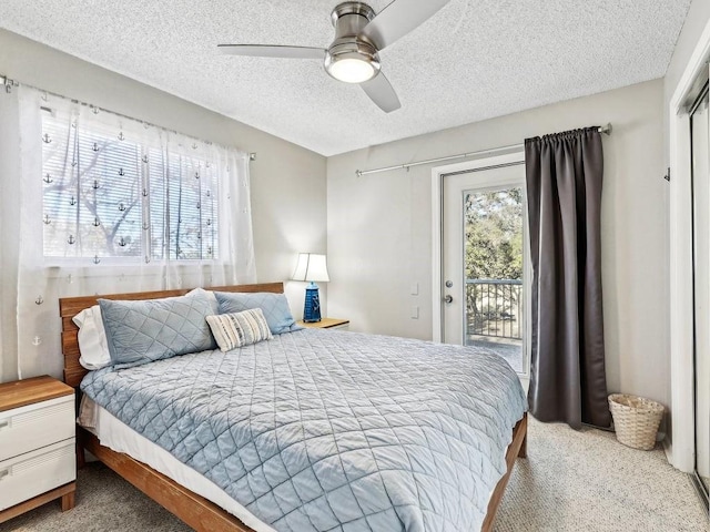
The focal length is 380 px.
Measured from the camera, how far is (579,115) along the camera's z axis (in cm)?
285

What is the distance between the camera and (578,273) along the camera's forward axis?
110 inches

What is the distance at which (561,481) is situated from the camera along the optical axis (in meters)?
2.08

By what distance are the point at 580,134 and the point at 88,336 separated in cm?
351

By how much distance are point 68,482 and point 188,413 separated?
100 cm

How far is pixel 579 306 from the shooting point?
2.78 meters

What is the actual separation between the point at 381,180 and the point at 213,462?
10.3ft

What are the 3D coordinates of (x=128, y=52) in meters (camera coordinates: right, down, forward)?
(-1.36, -1.28, 2.25)

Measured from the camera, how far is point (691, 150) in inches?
83.7

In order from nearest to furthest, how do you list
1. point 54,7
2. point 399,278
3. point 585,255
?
point 54,7
point 585,255
point 399,278

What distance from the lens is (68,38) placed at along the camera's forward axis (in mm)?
2119

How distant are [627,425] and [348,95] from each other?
295 centimetres

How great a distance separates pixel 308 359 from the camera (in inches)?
83.0

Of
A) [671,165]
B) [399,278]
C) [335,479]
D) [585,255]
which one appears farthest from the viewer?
[399,278]

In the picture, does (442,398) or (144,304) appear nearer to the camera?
(442,398)

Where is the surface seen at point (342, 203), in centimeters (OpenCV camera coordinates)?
(-14, -70, 419)

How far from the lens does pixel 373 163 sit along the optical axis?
13.0 ft

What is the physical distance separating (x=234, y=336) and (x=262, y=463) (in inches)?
53.0

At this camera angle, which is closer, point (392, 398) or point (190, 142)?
point (392, 398)

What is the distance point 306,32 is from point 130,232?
5.50 ft

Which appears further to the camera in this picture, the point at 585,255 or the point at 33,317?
the point at 585,255

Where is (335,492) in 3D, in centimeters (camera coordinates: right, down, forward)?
(-5, 61, 101)

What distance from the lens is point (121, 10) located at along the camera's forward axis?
188 cm
